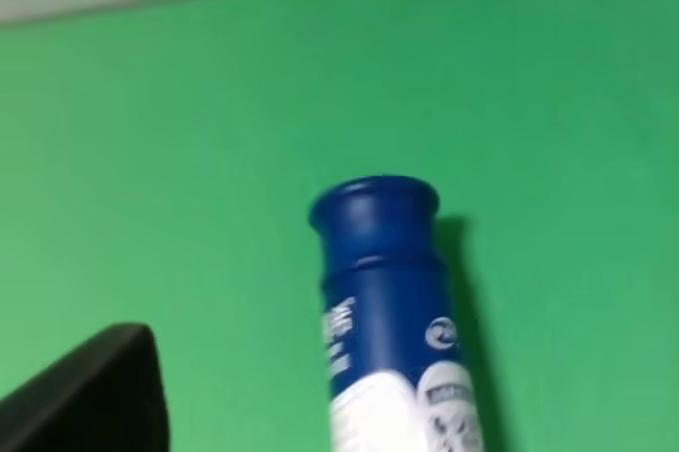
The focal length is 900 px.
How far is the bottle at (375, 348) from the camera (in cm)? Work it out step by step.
True size ~ 4.6 cm
Endpoints: (326, 353), (456, 340)
Apparent size = sqrt((456 - 326)**2 + (353 - 340)**2) = 131 px
Distance from the camera = focal length * true size / apparent size = 900 * 4.6 / 131 = 31.6 cm
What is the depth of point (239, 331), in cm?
35.9
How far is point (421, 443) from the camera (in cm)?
28.9
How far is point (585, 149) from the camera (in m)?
0.40
